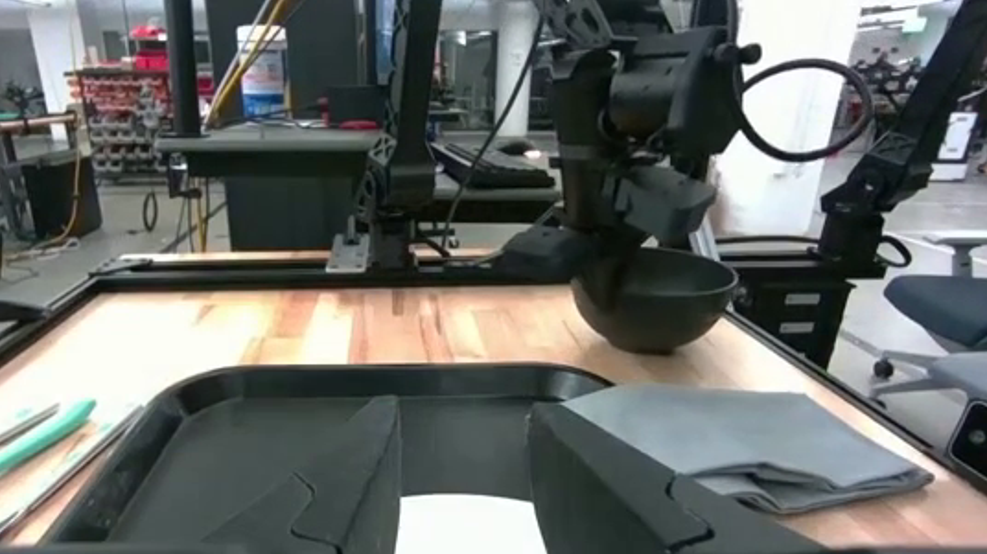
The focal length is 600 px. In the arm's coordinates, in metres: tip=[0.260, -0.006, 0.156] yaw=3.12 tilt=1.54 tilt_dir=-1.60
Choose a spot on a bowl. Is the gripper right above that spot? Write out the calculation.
Bowl: at (652, 304)
Where the gripper would land: below the image
Gap right in the image ≈ 0.191 m
Gap up in the image ≈ 0.370 m
Image right, in the arm's axes = (cos(yaw), sin(yaw)) = (cos(3.12), sin(3.12)) = (-1.000, 0.022)
Image up, in the arm's axes = (-sin(yaw), cos(yaw)) = (-0.022, -1.000)
Move = gap right * image right + gap up * image up = 0.191 * (-1.000, 0.022) + 0.370 * (-0.022, -1.000) = (-0.199, -0.366) m
Target = tip + move = (0.260, -0.006) + (-0.199, -0.366) = (0.061, -0.372) m
Distance to move = sqrt((-0.199)^2 + (-0.366)^2) = 0.417 m
Lined up (within 0.02 m)? 0.417 >= 0.02, so no
